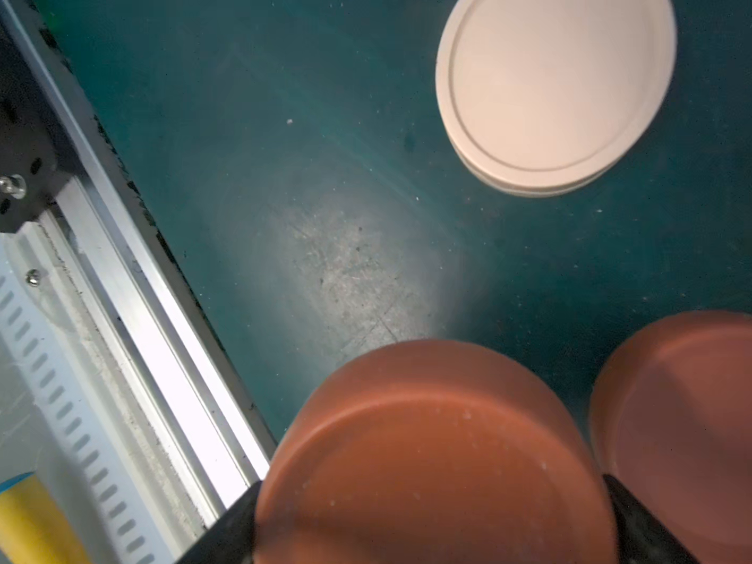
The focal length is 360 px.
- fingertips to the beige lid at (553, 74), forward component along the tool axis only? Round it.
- Estimated 8 centimeters.
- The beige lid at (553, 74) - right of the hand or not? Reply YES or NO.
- YES
